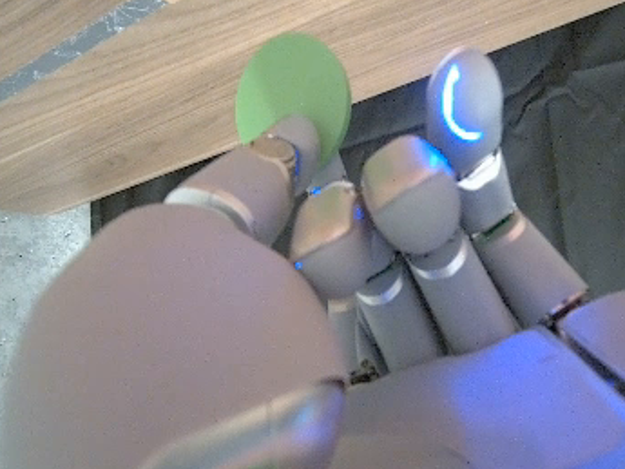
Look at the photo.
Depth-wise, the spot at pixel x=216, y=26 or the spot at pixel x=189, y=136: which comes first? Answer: spot at pixel x=216, y=26
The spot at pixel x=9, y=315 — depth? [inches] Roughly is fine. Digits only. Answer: 29
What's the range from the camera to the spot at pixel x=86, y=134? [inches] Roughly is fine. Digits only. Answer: 21
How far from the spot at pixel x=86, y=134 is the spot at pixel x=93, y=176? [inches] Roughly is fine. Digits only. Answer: 5
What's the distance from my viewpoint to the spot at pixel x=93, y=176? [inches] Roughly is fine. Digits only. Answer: 26
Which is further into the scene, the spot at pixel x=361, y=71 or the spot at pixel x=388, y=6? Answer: spot at pixel x=361, y=71
